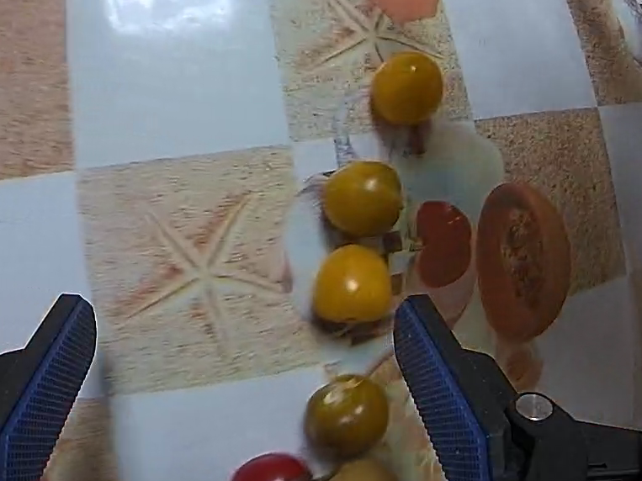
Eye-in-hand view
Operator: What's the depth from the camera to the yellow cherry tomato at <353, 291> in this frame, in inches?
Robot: ~5.2 in
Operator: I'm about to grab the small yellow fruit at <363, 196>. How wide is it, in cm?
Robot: ~2.2 cm
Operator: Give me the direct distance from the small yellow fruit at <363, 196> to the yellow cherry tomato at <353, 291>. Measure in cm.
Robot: ~2.6 cm
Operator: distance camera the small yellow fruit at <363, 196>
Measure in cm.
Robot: ~13.7 cm
